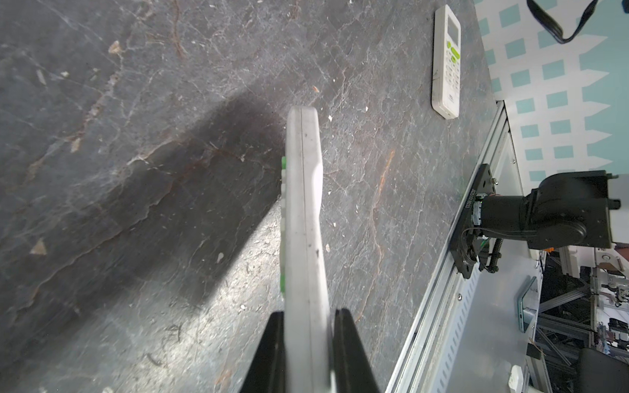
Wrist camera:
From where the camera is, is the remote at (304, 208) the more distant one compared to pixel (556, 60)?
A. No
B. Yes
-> A.
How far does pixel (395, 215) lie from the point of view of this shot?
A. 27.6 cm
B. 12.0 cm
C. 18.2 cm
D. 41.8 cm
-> A.
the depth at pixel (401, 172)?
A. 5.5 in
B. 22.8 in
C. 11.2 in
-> C.
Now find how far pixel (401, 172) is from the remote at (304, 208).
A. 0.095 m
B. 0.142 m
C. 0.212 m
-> C.
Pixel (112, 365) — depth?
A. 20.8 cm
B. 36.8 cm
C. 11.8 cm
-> C.
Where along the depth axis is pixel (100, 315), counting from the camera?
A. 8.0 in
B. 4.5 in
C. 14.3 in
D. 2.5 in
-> B.
